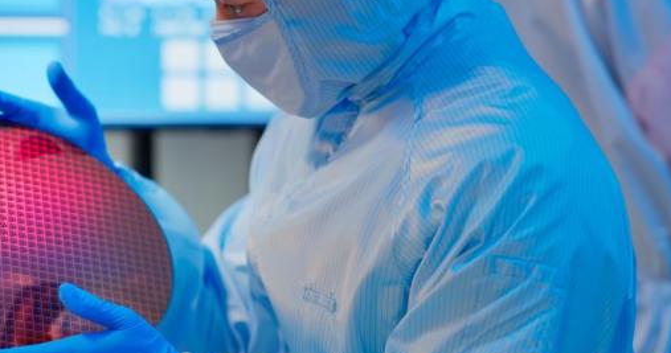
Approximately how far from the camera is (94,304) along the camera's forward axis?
1110 mm

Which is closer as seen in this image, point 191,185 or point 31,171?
point 31,171

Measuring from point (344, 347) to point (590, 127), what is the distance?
2.94 ft

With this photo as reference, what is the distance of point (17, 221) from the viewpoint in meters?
1.20

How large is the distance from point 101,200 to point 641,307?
3.25ft

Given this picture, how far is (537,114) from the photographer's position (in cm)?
115

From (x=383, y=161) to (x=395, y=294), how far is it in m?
0.13

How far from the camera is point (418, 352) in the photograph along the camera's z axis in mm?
1068

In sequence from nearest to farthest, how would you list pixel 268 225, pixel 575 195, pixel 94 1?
pixel 575 195, pixel 268 225, pixel 94 1

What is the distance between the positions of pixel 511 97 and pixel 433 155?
9 cm

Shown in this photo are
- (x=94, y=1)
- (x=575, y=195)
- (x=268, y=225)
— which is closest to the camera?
(x=575, y=195)

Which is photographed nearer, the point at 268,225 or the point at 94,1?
the point at 268,225

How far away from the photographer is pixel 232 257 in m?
1.56

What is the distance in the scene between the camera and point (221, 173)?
8.98 feet

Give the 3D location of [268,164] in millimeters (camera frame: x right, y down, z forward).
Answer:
(-83, -15, 1526)

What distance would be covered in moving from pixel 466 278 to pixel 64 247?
0.41 m

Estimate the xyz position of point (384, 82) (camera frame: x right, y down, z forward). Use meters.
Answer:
(0.05, -0.09, 1.24)

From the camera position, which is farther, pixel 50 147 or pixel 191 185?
pixel 191 185

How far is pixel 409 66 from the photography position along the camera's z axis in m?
1.23

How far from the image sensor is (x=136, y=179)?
4.80ft

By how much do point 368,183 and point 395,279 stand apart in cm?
11

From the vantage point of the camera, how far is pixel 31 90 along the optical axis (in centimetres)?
243

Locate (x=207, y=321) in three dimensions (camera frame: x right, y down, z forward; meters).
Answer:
(-0.15, 0.17, 1.46)
